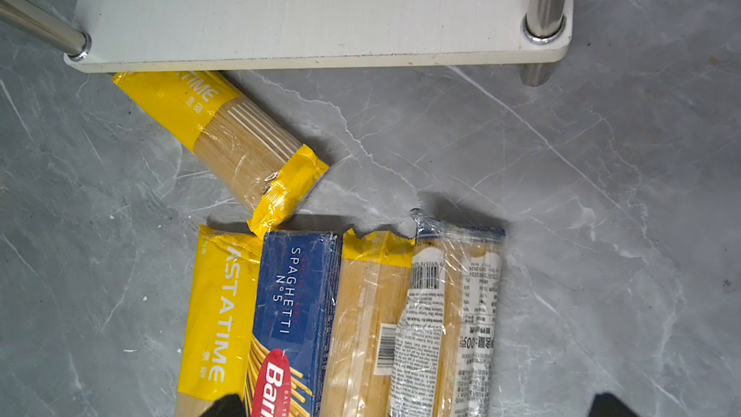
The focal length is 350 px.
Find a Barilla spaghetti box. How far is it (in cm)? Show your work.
Pixel: (299, 262)
Endpoints: (246, 379), (321, 388)
Size in pixels = √((321 - 246)² + (388 - 379)²) = 76 px
Actual size ≈ 6.7 cm
Distance = focal length × actual size / size in pixels = 350 × 6.7 / 76 = 30.9 cm
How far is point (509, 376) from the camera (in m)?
0.289
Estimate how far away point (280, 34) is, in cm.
31.2
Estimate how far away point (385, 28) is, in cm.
28.9
